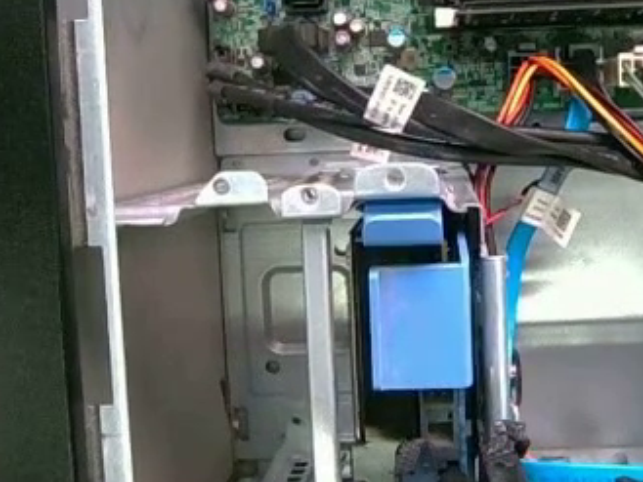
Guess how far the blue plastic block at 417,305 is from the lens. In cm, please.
16.1 centimeters
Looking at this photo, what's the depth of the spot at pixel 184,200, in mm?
175 millimeters
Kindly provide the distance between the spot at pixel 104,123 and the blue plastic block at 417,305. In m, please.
0.072 meters
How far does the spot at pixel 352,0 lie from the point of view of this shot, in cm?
28.8 centimeters
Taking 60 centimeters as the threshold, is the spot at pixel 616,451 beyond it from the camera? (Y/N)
N
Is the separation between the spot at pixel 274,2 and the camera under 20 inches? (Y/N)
Y
